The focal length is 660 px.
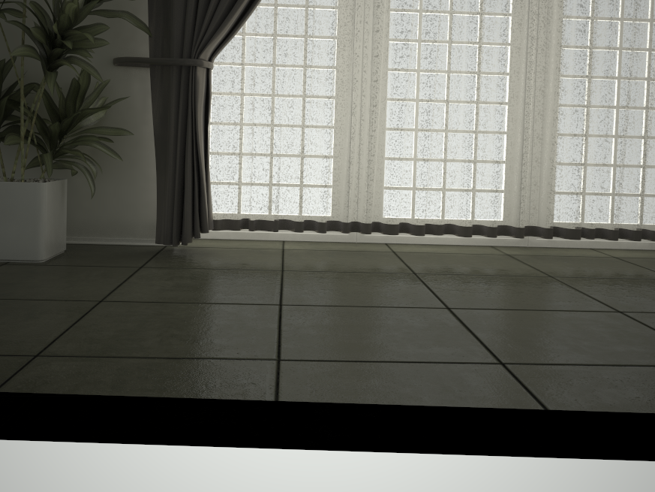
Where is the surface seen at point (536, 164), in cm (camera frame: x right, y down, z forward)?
(113, -44, 356)

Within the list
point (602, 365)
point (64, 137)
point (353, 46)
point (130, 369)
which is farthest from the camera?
point (353, 46)

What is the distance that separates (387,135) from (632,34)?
139 centimetres

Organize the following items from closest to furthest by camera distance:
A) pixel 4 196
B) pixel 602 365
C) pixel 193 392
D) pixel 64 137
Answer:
1. pixel 193 392
2. pixel 602 365
3. pixel 4 196
4. pixel 64 137

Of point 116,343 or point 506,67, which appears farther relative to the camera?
point 506,67

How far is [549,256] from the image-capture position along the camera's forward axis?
3580 mm

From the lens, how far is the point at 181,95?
3.14 m

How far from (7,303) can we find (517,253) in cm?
254

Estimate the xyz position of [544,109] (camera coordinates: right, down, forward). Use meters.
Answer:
(1.16, -0.73, 3.51)

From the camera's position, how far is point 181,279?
268 centimetres

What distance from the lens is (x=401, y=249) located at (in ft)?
11.9

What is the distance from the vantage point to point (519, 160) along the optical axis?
3.48m

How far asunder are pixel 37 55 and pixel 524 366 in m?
2.26

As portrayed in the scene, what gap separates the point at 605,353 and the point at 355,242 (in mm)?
2034

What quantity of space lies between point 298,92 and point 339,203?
2.04 ft

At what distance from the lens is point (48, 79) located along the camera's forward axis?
105 inches

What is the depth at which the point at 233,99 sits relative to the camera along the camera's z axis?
11.1 ft

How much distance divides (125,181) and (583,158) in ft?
7.91

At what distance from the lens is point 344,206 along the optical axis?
3475 millimetres

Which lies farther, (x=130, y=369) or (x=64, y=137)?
(x=64, y=137)

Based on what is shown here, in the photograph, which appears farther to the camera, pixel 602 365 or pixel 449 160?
pixel 449 160

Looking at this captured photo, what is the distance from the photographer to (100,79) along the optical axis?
293 cm

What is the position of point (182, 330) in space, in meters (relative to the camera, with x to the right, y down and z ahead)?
(-0.43, 0.25, 1.98)
